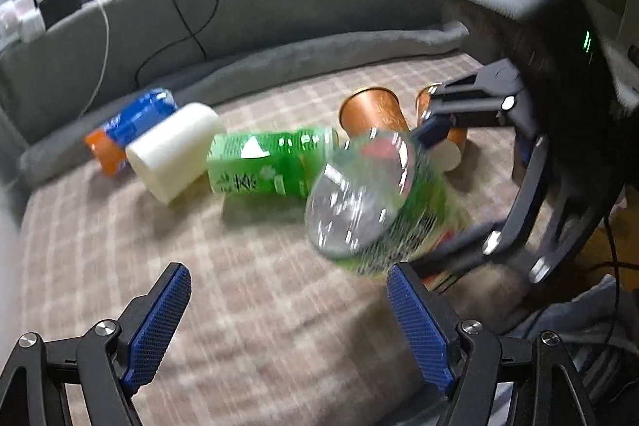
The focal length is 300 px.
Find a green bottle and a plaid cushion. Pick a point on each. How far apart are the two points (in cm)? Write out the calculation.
Green bottle: pixel (272, 164), depth ≈ 25.8 cm
Plaid cushion: pixel (198, 252), depth ≈ 26.0 cm
Gap in the image plane ≈ 10.4 cm
Depth gap = 26.0 − 25.8 = 0.2 cm
Distance = √(gap in the image plane² + depth gap²) = √(10.4² + 0.2²) = 10.4 cm
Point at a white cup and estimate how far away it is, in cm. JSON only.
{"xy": [174, 154], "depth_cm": 26.6}
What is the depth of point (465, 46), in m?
0.58
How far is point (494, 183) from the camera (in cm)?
28.2
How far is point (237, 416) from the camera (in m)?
0.17
